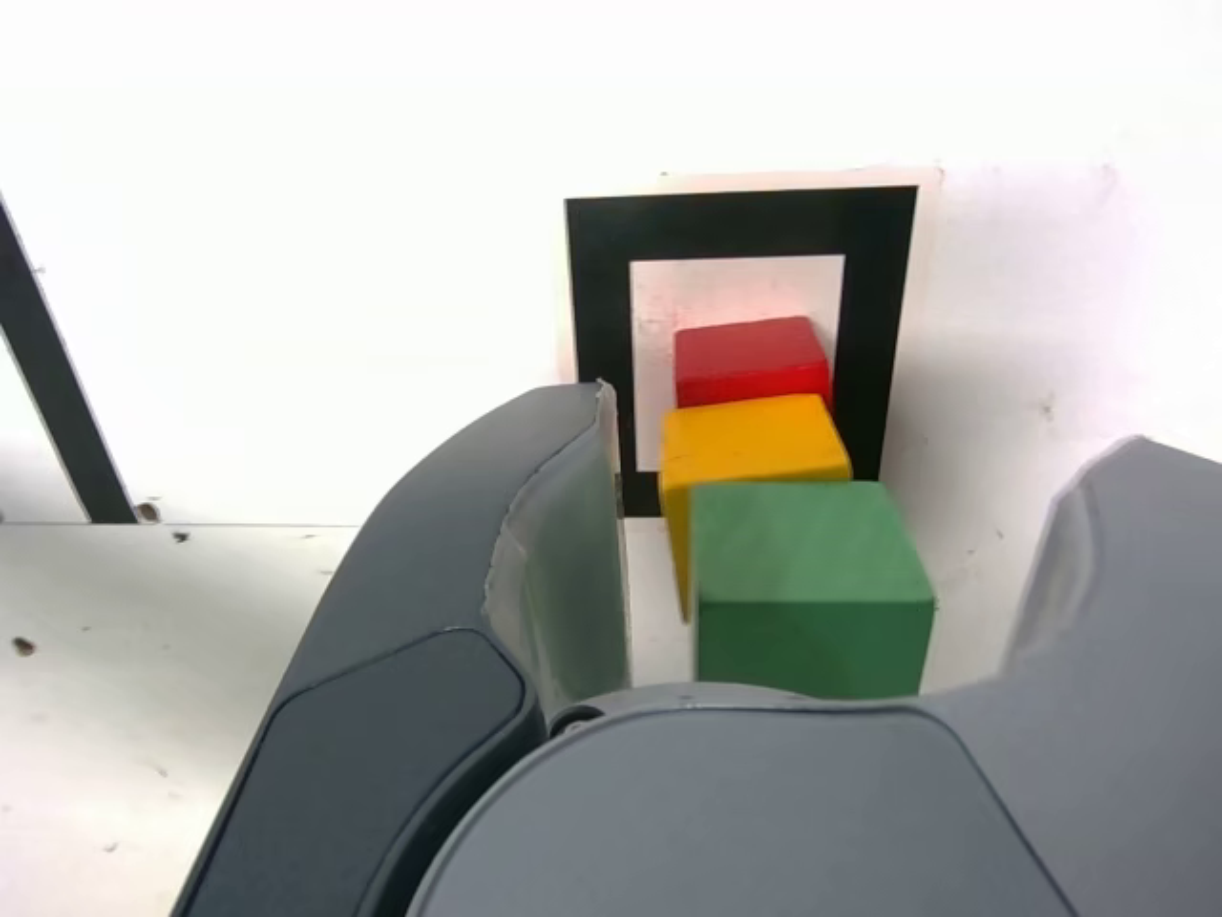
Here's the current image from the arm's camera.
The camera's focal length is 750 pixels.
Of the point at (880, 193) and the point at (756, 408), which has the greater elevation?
The point at (756, 408)
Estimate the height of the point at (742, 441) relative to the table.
Around 6 centimetres
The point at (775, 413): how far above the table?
Around 5 centimetres
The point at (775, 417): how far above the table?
Around 5 centimetres
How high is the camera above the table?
Around 22 centimetres
